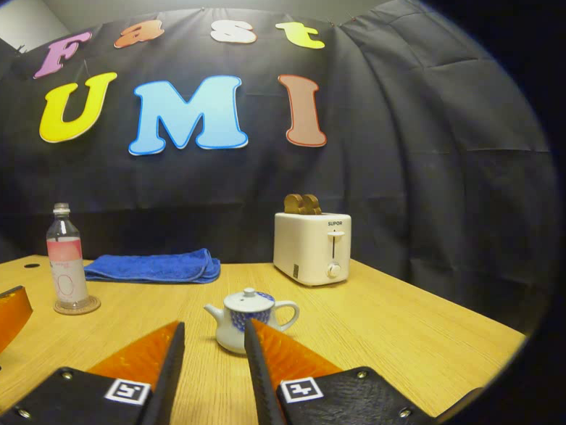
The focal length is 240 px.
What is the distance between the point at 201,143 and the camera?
0.595 metres

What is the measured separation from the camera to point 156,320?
10.77 inches

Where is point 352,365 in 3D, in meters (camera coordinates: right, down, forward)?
(0.095, 0.184, 0.198)

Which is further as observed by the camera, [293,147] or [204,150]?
[293,147]

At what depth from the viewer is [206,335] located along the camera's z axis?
0.846 ft

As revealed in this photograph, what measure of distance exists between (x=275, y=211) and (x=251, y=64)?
22.76 inches

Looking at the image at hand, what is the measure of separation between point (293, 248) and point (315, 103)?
0.558m

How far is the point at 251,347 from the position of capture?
0.106 meters

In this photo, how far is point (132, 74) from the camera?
525 millimetres

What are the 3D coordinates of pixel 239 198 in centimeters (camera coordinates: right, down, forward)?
(-11.9, -4.5, 63.4)

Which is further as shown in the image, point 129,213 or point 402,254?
point 402,254

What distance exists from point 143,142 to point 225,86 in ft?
1.061

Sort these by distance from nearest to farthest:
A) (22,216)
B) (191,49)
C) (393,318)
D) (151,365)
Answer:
(151,365) < (393,318) < (22,216) < (191,49)

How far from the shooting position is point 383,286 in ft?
1.487

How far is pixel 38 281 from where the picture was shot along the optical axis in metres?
0.287

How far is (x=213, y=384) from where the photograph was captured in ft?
0.530

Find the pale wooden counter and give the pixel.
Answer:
(400, 334)

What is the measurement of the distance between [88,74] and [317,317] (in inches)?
41.50

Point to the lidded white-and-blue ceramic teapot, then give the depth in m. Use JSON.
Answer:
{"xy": [232, 323], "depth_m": 0.221}
